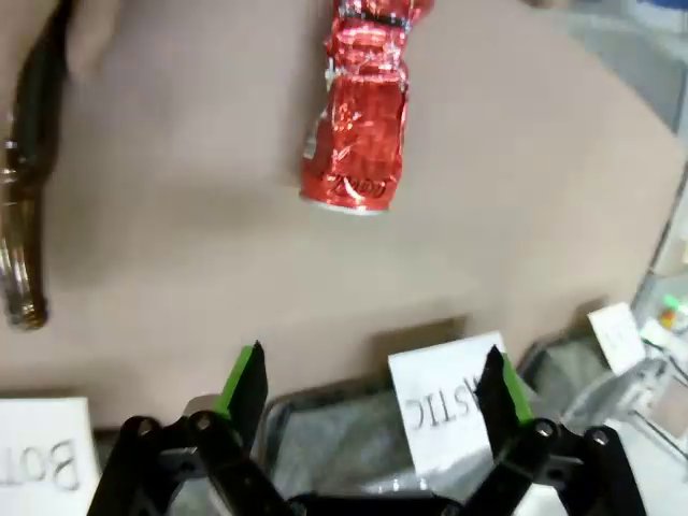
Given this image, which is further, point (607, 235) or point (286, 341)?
point (607, 235)

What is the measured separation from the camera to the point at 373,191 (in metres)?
0.199

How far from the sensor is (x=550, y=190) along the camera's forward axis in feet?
1.130

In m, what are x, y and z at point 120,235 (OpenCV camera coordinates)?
(-0.126, -0.016, 0.196)

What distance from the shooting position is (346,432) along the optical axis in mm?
286

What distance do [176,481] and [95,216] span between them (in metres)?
0.153

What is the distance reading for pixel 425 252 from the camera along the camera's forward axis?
0.304 m

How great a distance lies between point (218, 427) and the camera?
0.323ft

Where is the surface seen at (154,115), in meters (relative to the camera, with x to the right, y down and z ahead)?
(-0.098, -0.077, 0.176)

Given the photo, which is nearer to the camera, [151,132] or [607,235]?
[151,132]

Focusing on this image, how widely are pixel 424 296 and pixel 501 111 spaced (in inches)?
6.54

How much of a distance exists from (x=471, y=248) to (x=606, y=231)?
27.0 cm

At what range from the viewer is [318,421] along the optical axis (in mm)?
292

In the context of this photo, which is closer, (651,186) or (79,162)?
(79,162)

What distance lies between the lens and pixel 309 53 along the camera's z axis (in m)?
0.195

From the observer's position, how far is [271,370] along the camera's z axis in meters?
0.292

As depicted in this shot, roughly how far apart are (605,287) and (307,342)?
0.493 meters

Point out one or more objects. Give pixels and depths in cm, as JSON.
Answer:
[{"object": "brown bottle", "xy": [23, 215], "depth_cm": 13.2}, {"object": "red can", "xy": [361, 129], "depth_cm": 18.5}, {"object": "desk", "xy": [194, 269], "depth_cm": 22.6}]
